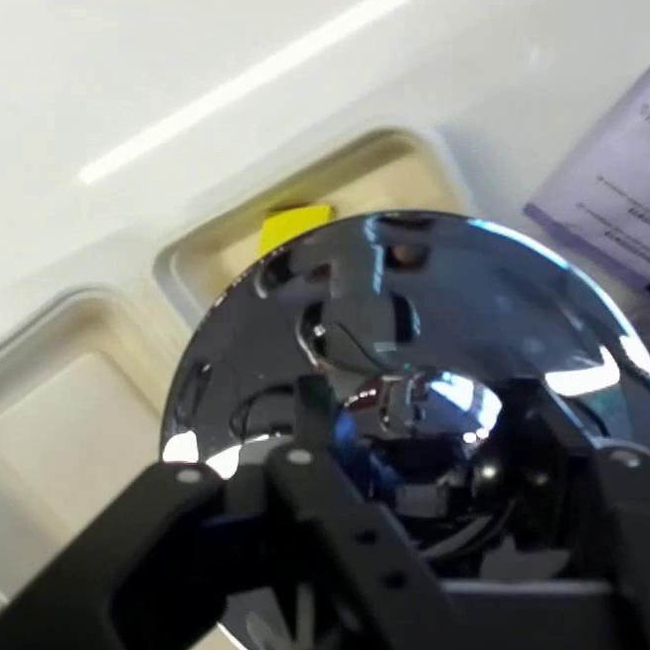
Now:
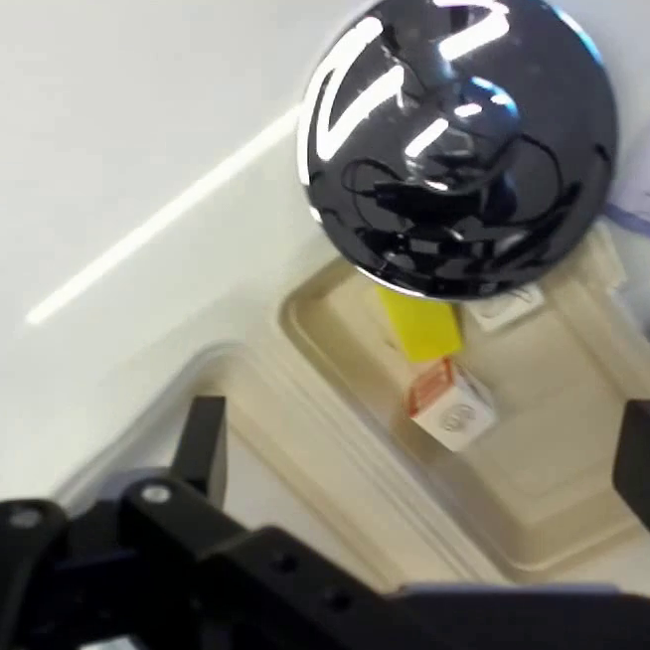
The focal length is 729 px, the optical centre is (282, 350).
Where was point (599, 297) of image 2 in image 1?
hidden
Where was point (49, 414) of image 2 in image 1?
out of view
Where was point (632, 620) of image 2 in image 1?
on the gripper
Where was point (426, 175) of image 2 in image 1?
moved
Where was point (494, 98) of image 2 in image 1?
moved
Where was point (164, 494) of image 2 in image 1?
on the gripper
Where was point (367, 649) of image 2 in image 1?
on the gripper
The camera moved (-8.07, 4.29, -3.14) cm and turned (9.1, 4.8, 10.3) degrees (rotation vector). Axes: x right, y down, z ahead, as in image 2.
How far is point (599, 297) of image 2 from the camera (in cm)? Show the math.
Same point in image 1: hidden, so can't triangulate
Depth ~ 33.0 cm
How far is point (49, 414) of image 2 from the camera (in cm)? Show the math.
Same point in image 1: out of view, so can't triangulate
Depth ~ 42.1 cm
